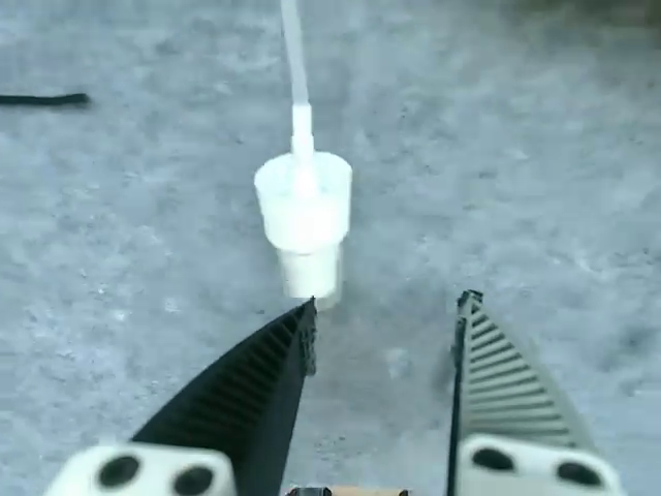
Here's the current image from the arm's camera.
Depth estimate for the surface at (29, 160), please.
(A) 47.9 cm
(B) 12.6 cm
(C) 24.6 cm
(B) 12.6 cm

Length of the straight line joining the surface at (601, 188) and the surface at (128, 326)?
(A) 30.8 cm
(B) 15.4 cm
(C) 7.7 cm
(B) 15.4 cm

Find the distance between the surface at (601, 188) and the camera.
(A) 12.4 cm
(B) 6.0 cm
(A) 12.4 cm

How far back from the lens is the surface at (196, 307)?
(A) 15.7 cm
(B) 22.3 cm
(A) 15.7 cm

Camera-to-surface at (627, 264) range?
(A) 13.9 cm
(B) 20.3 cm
(A) 13.9 cm

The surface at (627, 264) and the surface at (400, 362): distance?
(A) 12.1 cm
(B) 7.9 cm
(B) 7.9 cm

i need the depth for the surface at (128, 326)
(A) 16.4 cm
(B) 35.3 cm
(A) 16.4 cm

